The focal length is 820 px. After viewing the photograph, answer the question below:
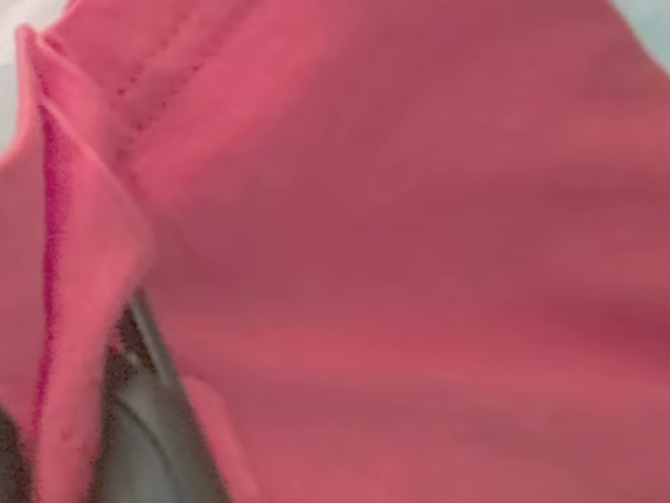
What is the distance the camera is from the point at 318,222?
0.379 ft

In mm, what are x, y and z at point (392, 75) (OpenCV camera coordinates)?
(7, -23, 112)

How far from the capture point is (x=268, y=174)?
0.359 ft

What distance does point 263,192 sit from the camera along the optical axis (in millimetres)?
110

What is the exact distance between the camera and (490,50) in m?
0.12

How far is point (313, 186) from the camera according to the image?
0.366 feet

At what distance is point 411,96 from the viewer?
0.11 metres

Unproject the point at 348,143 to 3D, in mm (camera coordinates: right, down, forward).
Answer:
(2, -14, 111)

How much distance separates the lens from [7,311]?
3.05 inches

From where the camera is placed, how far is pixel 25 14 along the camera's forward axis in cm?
136.8

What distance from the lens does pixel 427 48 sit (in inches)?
4.45
